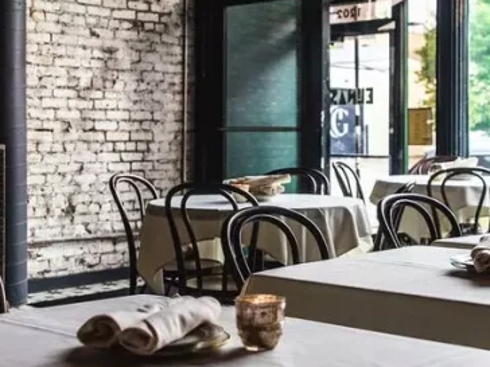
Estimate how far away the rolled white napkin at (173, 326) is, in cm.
139.7
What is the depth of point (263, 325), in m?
1.454
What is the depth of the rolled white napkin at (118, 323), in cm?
143.4
